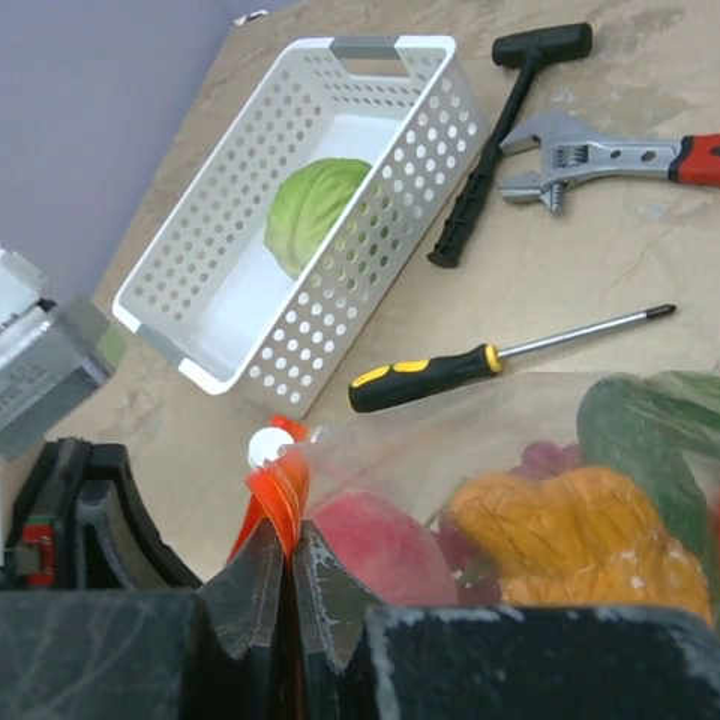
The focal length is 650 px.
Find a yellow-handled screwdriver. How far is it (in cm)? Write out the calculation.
Position in the image: (399, 383)
Endpoints: (350, 397), (675, 308)
Span in the image = sqrt((675 - 350)**2 + (397 - 308)**2) = 337 px
True span ~ 19.6 cm
Depth = focal length * true span / span in the image = 650 * 19.6 / 337 = 37.8 cm
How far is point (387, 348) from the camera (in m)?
0.471
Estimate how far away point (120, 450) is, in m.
0.236
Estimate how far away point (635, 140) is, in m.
0.418
